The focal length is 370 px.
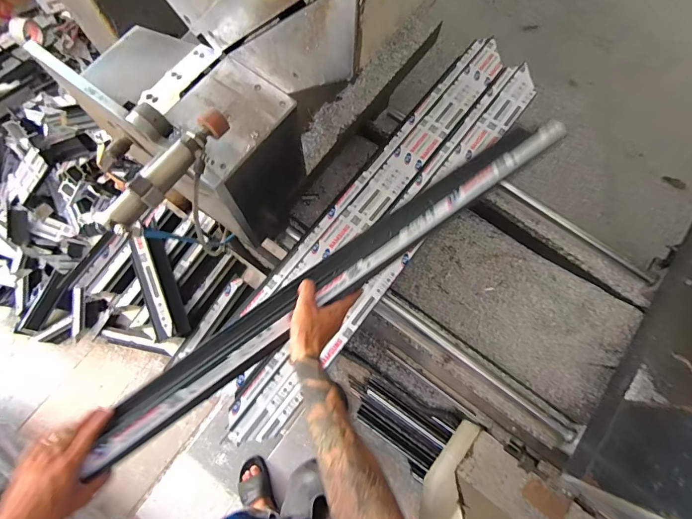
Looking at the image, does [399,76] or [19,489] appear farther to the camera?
[399,76]

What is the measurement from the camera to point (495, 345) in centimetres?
99.3

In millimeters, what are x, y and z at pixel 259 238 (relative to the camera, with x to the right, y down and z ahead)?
(-202, -49, 874)

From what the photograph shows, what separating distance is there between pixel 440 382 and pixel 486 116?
0.669 m

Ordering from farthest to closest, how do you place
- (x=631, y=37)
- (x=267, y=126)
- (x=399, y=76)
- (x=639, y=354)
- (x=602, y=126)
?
(x=602, y=126)
(x=631, y=37)
(x=399, y=76)
(x=639, y=354)
(x=267, y=126)

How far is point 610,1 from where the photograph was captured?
1.187m

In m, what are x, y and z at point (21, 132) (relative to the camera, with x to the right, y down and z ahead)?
(-1.006, -0.392, 1.160)

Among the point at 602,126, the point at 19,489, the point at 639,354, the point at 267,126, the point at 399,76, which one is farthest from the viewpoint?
the point at 602,126

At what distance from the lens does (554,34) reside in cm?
135.2

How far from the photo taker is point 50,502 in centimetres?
44.1

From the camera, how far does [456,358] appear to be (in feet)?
2.883

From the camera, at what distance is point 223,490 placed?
4.127 ft

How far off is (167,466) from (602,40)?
2081mm

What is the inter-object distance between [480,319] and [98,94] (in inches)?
38.13

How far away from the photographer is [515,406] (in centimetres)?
86.3

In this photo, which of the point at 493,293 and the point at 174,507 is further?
the point at 174,507

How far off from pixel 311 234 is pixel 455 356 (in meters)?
0.438

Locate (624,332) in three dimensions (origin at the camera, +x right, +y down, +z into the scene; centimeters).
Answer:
(73.2, 19.3, 98.4)

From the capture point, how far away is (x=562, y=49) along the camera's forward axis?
136.9 centimetres

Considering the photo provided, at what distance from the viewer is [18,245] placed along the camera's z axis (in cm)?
125.9

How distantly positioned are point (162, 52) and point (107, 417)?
2.199ft

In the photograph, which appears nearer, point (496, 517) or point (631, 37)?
point (496, 517)

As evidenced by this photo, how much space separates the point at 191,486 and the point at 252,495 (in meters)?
0.229
